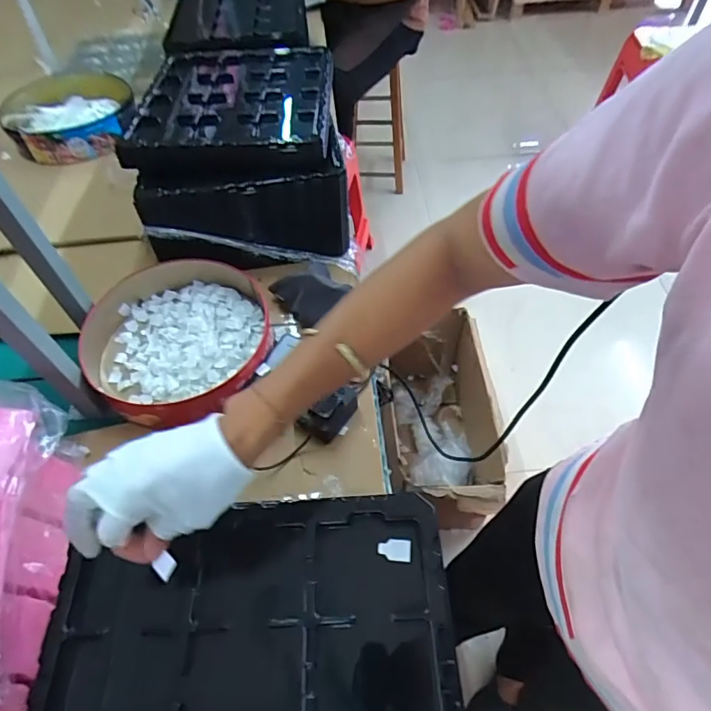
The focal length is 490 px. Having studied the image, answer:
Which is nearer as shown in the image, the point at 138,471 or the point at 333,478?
the point at 138,471

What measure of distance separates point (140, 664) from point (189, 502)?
0.167 metres

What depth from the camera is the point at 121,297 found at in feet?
2.686

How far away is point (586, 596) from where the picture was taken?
1.292ft

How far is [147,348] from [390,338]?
1.722ft

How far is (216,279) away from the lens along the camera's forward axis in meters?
0.832

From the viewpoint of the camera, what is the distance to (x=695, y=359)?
0.220 m

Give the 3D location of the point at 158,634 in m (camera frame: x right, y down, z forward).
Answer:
(-0.171, 0.243, 0.428)

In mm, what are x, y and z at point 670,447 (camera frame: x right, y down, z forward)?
(151, 44, 235)

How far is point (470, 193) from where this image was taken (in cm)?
245.1

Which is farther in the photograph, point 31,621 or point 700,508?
point 31,621

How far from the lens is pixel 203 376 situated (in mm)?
738

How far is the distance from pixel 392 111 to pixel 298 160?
142.5 cm

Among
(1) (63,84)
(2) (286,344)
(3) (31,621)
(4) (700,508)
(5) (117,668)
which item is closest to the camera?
(4) (700,508)

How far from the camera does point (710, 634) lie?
8.74 inches

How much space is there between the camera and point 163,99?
0.890 metres

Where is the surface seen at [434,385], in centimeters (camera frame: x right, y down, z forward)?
(24.2, 9.1, 149.8)

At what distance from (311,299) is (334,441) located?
218 mm

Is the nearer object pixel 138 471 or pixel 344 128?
pixel 138 471

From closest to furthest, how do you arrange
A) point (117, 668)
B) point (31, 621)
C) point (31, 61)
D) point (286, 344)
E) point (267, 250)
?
point (117, 668) < point (31, 621) < point (286, 344) < point (267, 250) < point (31, 61)

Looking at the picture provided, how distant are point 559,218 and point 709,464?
0.476 feet

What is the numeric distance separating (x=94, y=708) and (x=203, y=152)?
2.306 feet

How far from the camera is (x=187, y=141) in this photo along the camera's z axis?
0.789 metres
